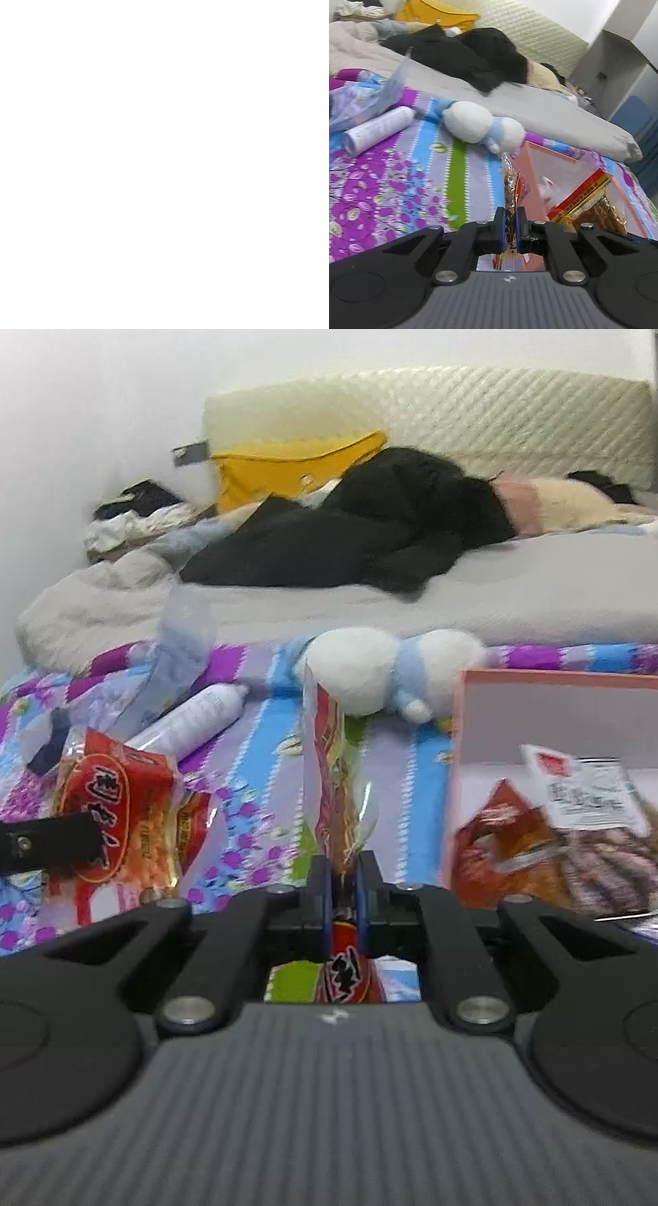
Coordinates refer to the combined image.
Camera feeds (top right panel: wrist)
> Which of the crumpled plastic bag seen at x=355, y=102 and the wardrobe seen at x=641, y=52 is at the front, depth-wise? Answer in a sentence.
Between the crumpled plastic bag seen at x=355, y=102 and the wardrobe seen at x=641, y=52, the one more in the foreground is the crumpled plastic bag.
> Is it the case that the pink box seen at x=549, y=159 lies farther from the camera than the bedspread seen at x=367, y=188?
Yes.
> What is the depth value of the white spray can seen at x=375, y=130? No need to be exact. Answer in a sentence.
Relative to the camera, the white spray can seen at x=375, y=130 sits at a depth of 43 cm.
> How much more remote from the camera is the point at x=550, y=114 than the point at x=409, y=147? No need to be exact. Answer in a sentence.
Along the viewing axis, the point at x=550, y=114 lies beyond the point at x=409, y=147 by 42 cm.
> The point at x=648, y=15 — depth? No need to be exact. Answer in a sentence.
From the viewpoint of this photo, the point at x=648, y=15 is 117 cm away.
